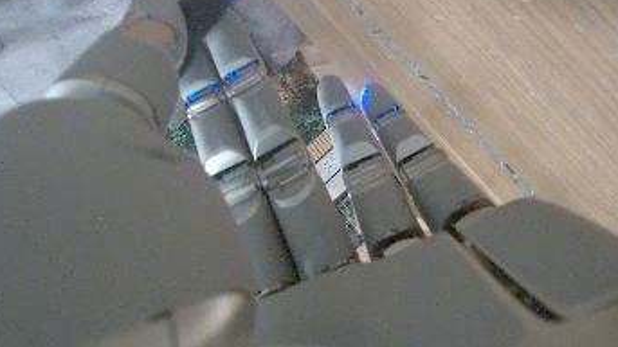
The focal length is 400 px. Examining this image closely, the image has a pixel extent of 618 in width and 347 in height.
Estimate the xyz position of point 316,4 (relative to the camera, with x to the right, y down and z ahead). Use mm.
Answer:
(9, -179, 461)

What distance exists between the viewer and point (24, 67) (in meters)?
0.648

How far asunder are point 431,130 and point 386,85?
72 millimetres

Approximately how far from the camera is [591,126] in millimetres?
221

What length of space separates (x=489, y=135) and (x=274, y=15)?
40.5 cm

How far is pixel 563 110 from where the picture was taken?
23.3 cm

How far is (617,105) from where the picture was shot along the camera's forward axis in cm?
19.3

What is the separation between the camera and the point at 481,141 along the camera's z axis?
0.368 metres

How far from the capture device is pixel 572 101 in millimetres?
219

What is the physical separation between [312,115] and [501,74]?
0.378m

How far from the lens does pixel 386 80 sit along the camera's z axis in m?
0.458

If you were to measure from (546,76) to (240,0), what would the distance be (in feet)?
1.699

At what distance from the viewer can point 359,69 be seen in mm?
522

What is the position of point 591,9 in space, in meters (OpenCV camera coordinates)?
(0.120, -0.064, 0.164)

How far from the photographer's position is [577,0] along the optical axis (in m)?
0.166

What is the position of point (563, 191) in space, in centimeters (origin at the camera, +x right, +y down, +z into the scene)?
(20.1, 1.3, 31.1)
